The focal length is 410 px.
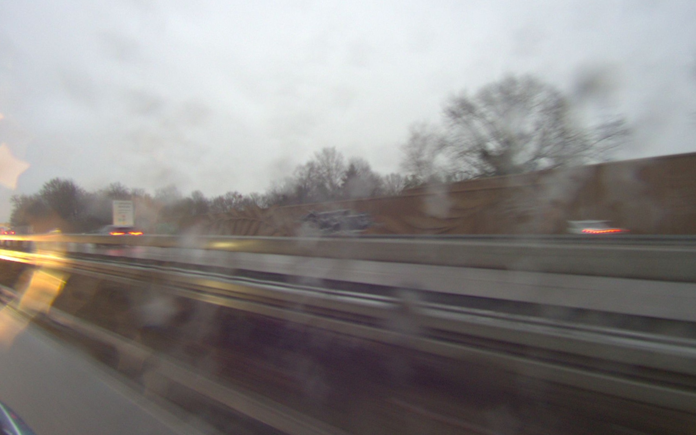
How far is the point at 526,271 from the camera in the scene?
2756 mm

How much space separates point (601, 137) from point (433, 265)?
122 ft

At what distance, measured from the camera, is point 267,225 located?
1467 inches

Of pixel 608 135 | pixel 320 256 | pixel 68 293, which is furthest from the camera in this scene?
pixel 608 135

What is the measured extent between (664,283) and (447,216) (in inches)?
782

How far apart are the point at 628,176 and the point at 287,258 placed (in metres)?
27.9

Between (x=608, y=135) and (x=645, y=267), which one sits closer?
(x=645, y=267)

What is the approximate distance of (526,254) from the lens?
53.7 ft

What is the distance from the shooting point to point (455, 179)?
40140mm

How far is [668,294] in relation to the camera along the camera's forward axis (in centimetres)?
231

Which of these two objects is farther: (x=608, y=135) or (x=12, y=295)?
(x=608, y=135)

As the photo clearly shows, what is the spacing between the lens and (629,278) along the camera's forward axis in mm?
2380

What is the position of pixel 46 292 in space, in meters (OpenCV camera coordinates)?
(-6.89, 1.66, 9.06)

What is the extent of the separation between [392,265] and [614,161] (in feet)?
92.3

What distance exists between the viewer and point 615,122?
33323 millimetres

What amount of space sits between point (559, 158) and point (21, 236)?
3589cm

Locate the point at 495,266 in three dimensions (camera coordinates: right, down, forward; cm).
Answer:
(105, 34, 293)

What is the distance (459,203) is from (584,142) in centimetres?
1725

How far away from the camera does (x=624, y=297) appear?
2533 millimetres

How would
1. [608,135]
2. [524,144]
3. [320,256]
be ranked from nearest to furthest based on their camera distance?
[320,256], [524,144], [608,135]

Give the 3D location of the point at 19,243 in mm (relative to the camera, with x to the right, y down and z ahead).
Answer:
(-11300, 885, 13638)

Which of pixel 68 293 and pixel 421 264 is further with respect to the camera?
pixel 68 293

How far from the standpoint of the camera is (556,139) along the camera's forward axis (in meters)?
39.3
